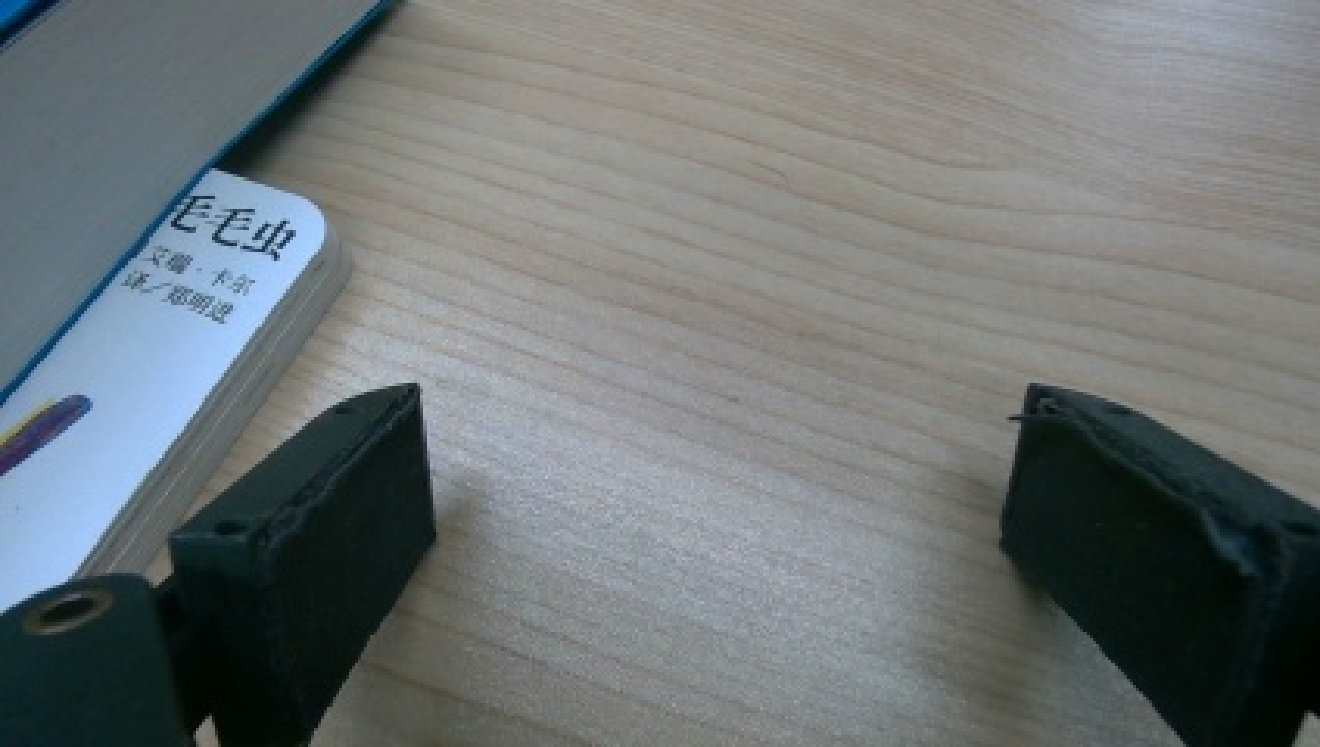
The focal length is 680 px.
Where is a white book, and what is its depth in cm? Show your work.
Pixel: (126, 415)
Endpoints: (63, 340), (224, 453)
Apparent size = sqrt((224 - 63)**2 + (453 - 340)**2) = 197 px
True size ~ 2.9 cm
Depth = focal length * true size / apparent size = 680 * 2.9 / 197 = 10.0 cm
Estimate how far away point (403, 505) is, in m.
0.078
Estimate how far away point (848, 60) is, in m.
0.148
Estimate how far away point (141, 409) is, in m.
0.097
